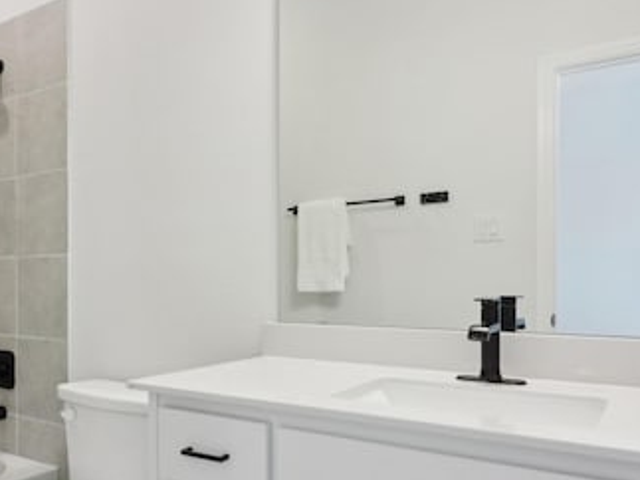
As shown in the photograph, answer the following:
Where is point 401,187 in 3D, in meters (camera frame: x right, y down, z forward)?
(0.20, -0.13, 1.60)

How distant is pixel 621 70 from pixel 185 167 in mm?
1181

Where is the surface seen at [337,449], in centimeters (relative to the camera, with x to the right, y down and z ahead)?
(3, 37, 101)

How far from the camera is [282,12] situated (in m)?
1.78

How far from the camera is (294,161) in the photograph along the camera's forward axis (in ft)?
5.69

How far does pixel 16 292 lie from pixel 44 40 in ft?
3.25

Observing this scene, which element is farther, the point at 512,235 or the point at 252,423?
the point at 512,235

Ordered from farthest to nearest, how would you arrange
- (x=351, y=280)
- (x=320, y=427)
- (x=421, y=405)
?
(x=351, y=280)
(x=421, y=405)
(x=320, y=427)

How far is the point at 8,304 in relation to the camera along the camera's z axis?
2263mm

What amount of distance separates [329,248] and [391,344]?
32cm

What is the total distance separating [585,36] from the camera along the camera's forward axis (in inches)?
56.7

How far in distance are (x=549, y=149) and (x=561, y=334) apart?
0.41 m

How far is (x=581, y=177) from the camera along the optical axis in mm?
1409

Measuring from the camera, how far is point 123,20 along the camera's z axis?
208cm

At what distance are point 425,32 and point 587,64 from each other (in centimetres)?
39

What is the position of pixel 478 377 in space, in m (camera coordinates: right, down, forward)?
(0.35, 0.31, 1.36)

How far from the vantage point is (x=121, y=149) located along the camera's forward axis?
2.04 metres

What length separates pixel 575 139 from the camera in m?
1.42

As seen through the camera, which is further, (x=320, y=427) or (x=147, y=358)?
(x=147, y=358)

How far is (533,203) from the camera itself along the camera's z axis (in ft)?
4.76

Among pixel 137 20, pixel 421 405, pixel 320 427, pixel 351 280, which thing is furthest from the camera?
pixel 137 20

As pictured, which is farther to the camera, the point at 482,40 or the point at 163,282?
the point at 163,282

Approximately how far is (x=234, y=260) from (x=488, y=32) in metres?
0.89
